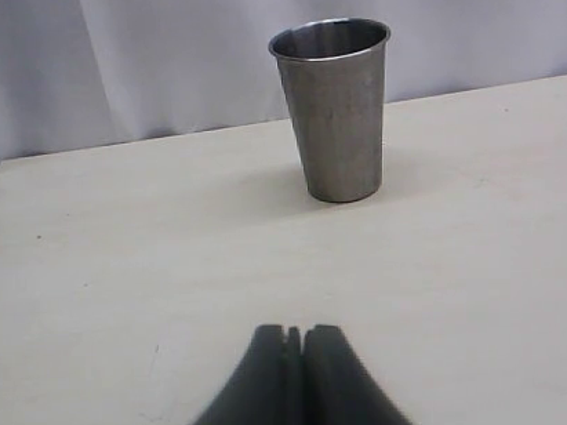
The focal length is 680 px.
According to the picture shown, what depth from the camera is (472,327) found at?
387 mm

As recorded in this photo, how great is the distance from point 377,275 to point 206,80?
0.30 metres

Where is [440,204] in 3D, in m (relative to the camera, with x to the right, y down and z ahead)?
(0.118, -0.006, 0.507)

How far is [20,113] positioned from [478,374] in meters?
0.50

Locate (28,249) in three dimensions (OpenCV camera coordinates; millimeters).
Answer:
(-199, 29, 541)

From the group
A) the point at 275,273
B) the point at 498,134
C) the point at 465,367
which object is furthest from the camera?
the point at 498,134

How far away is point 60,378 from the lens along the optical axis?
15.95 inches

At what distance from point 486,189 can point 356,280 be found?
0.473 feet

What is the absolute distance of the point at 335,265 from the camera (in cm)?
46.1

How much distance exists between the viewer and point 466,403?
1.116 feet

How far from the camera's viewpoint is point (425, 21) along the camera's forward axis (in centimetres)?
64.1

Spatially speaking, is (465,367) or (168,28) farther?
(168,28)

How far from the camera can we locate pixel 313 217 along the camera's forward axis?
51.8 cm

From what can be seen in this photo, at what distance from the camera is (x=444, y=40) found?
65.4 cm

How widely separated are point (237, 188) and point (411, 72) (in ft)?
0.73

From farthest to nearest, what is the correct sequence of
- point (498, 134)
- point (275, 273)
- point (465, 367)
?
1. point (498, 134)
2. point (275, 273)
3. point (465, 367)

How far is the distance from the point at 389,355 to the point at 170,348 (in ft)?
0.43

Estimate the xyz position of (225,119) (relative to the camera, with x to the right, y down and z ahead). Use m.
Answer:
(-0.057, -0.092, 0.678)

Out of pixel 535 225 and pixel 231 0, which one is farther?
pixel 231 0

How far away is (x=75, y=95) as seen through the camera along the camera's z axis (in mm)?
655

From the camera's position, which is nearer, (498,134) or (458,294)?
(458,294)

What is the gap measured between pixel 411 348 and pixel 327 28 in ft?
0.88

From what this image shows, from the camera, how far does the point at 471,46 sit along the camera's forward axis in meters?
0.66
